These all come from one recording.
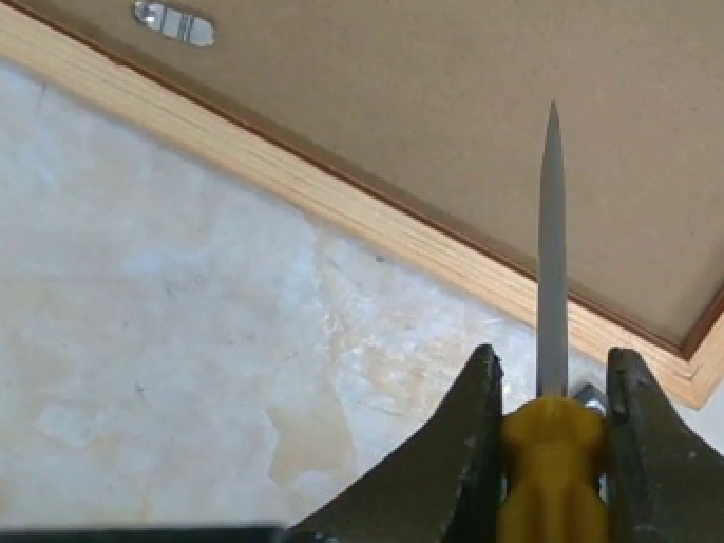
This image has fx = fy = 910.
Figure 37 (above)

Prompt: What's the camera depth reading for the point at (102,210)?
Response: Depth: 30.4 centimetres.

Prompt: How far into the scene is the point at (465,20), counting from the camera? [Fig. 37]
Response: 26.4 centimetres, roughly.

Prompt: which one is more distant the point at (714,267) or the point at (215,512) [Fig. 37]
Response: That would be the point at (215,512).

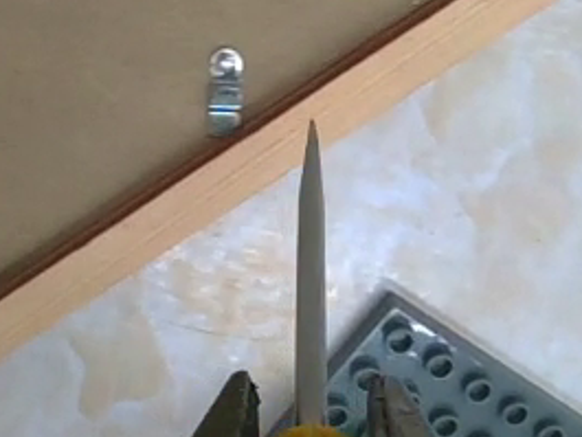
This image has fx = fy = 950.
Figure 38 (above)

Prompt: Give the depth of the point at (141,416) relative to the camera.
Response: Estimated at 29.9 centimetres.

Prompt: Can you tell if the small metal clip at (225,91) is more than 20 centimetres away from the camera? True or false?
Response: True

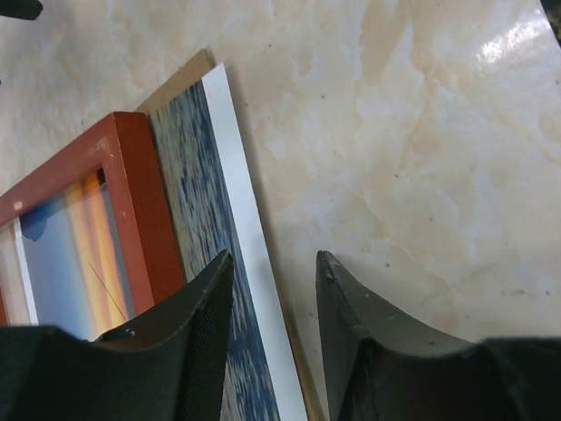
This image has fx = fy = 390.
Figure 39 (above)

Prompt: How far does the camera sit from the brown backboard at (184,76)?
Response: The brown backboard at (184,76) sits about 19.3 centimetres away.

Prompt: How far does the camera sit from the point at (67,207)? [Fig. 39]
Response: That's 28.3 centimetres.

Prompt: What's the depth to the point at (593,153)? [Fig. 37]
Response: Estimated at 27.3 centimetres.

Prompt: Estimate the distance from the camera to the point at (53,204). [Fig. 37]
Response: The depth is 30.4 centimetres.

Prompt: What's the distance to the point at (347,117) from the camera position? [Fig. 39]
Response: I'd say 14.4 centimetres.

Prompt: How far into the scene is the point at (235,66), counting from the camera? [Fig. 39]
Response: About 17.5 centimetres from the camera.

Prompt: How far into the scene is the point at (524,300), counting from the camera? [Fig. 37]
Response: Depth: 28.3 centimetres.

